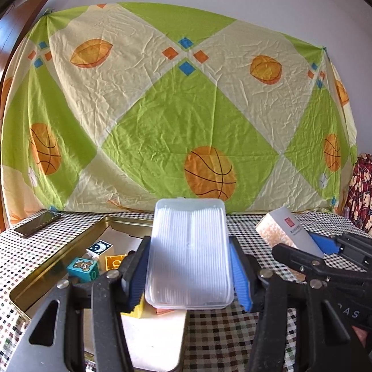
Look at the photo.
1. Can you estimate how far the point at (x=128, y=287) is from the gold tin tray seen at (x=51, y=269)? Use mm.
approximately 207 millimetres
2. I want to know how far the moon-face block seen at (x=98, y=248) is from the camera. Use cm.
approximately 24.2 centimetres
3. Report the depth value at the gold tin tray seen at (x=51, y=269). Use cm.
approximately 17.0 centimetres
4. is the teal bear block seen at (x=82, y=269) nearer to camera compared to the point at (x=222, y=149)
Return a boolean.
true
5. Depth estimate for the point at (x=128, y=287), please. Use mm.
approximately 66 millimetres
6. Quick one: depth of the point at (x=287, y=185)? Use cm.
approximately 52.1 centimetres
